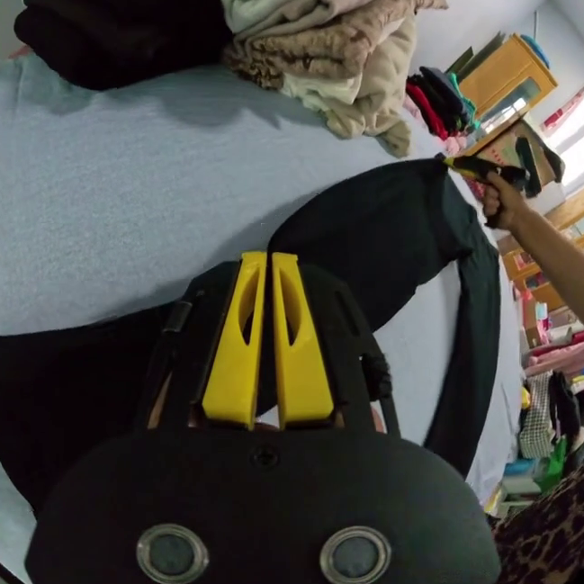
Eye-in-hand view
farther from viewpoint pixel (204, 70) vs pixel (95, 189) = pixel (204, 70)
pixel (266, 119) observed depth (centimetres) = 36.9
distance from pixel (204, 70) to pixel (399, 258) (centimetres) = 49.9
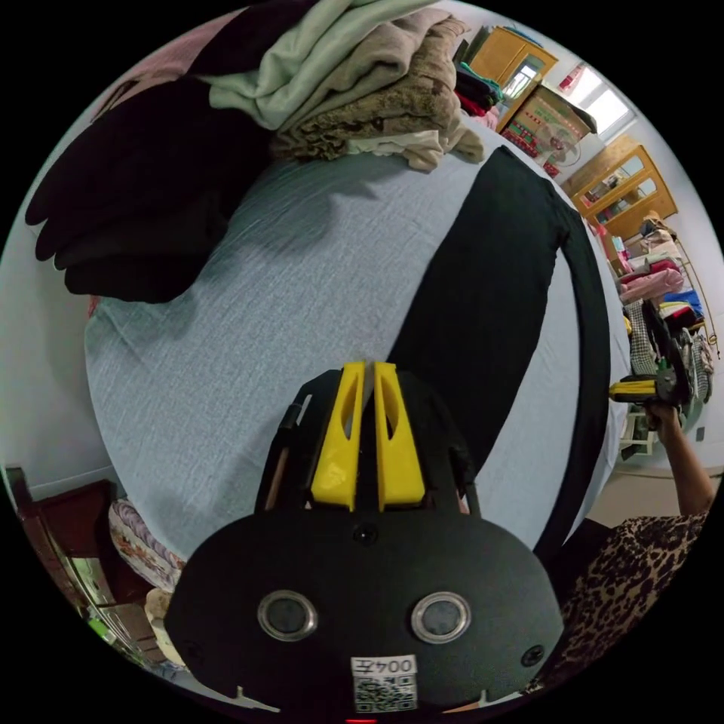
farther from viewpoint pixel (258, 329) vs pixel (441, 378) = pixel (441, 378)
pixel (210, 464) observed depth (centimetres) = 18.5
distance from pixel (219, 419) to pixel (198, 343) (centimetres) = 8.9
